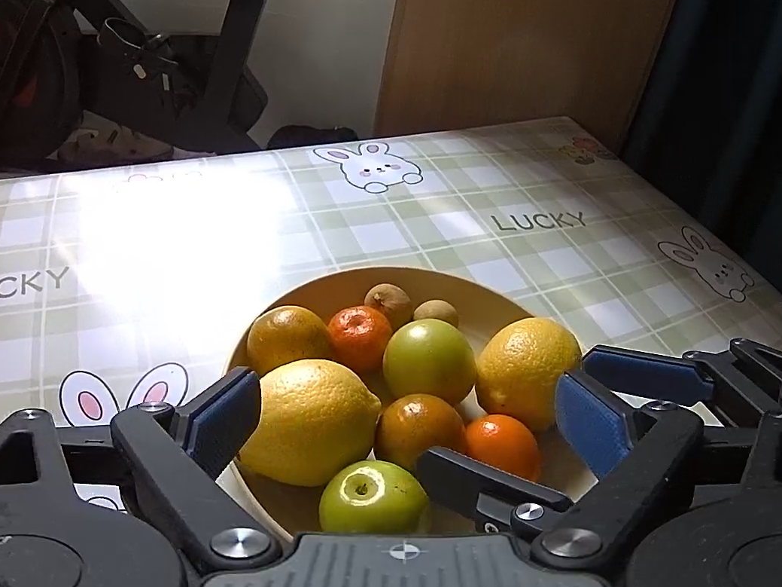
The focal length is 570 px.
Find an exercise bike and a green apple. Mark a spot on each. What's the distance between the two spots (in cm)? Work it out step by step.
Exercise bike: pixel (30, 62), depth ~ 92.1 cm
Green apple: pixel (427, 359), depth ~ 26.5 cm
Offset in the image plane ~ 88.1 cm
Depth offset = 92.1 - 26.5 = 65.6 cm
Straight-line distance = sqrt(offset in the image plane**2 + depth offset**2) = sqrt(88.1**2 + 65.6**2) = 109.8 cm
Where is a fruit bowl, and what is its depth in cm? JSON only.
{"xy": [285, 508], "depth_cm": 22.3}
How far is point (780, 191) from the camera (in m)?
0.467
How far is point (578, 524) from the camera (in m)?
0.064
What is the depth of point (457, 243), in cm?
41.6
